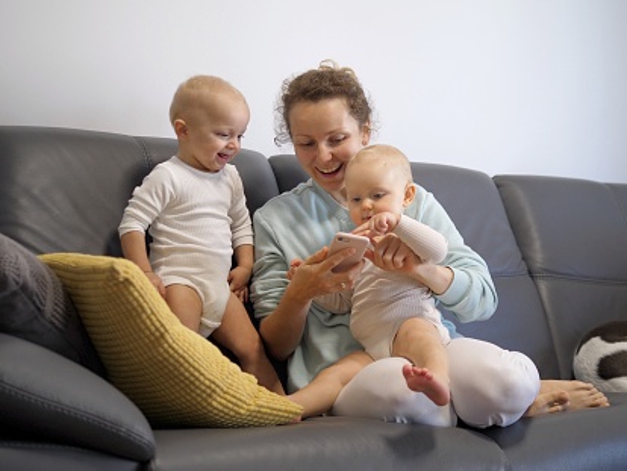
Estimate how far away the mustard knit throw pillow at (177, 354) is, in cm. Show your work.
Endpoints: (42, 254), (243, 427)
Physical span ~ 39.6 cm
Span in pixels = sqrt((243 - 42)**2 + (427 - 254)**2) = 265 px
Focal length ~ 940 px
Depth = focal length * physical span / span in pixels = 940 * 39.6 / 265 = 140.5 cm
